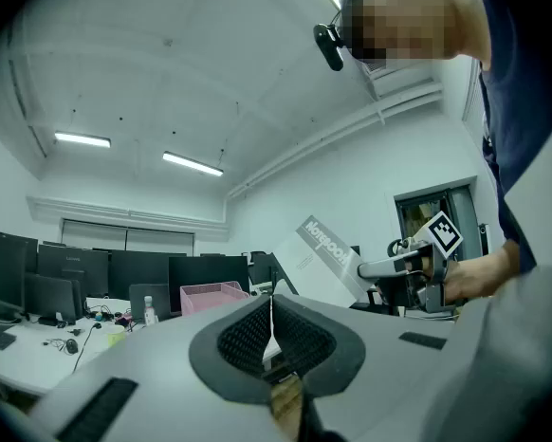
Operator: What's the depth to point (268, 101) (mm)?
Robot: 1794 mm
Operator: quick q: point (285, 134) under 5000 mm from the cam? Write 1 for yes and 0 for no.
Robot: 1
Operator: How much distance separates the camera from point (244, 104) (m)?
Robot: 1.810 m
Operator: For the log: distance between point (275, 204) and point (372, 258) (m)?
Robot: 2.020 m
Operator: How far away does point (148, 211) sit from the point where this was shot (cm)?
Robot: 236.2 cm
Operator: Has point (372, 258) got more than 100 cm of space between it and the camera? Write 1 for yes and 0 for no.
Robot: 1
